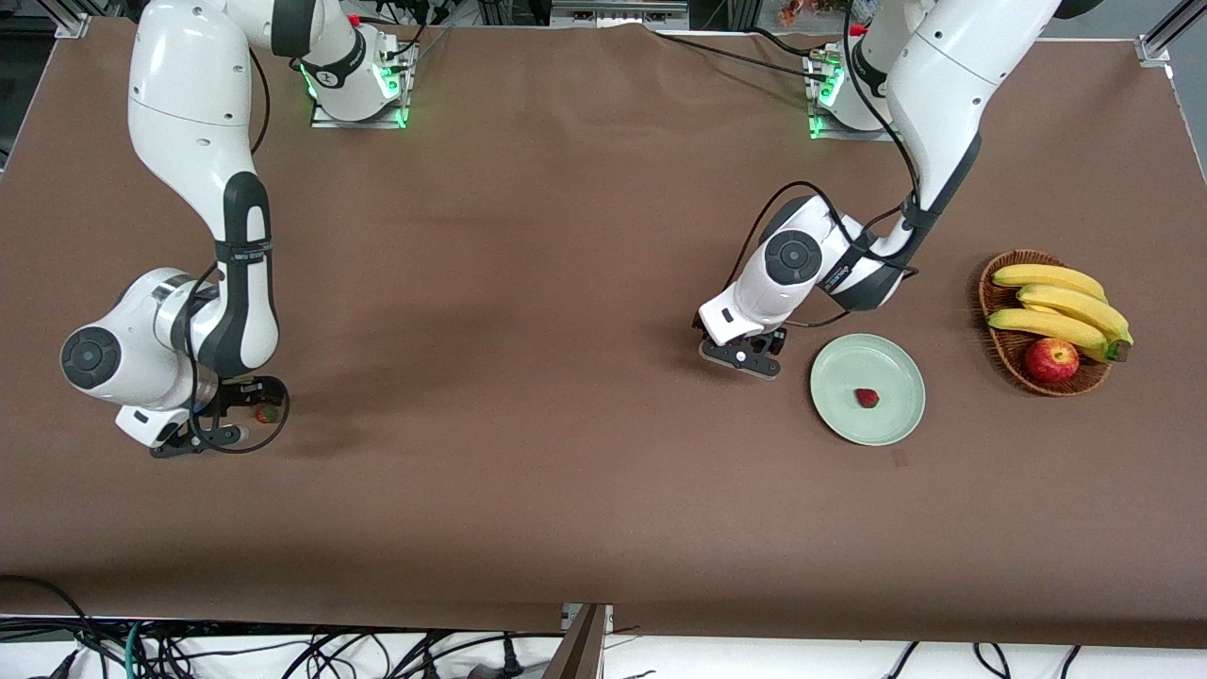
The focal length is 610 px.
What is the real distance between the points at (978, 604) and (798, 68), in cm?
105.4
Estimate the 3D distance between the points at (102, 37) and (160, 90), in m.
1.024
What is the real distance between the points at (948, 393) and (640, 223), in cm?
63.0
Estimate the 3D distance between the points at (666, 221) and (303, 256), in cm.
69.4
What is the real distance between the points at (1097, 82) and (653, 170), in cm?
97.0
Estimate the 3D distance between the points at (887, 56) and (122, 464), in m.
1.495
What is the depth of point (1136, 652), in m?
0.952
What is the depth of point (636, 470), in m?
1.034
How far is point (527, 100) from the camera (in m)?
1.262
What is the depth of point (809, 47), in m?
1.292
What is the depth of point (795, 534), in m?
1.003
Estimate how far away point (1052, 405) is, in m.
1.070
